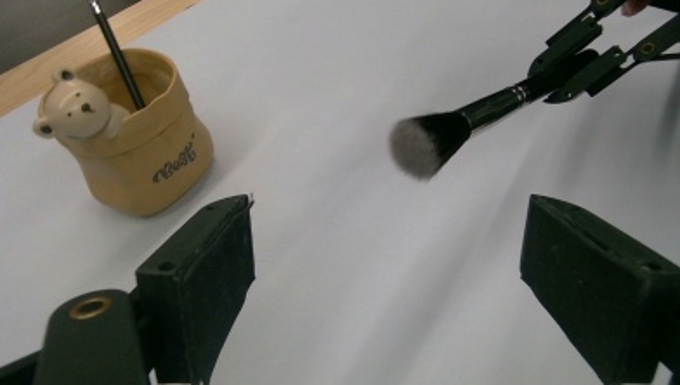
The straight-line distance between the brush @ [465, 122] and the small bear @ [77, 108] is 179 mm.
Of point [385, 290] and the brush @ [465, 122], the one in front from the camera's view is the brush @ [465, 122].
In this image, the depth of the small bear @ [77, 108] is roughly 183 mm.
In camera coordinates, point [498, 311] has a depth of 216 mm.
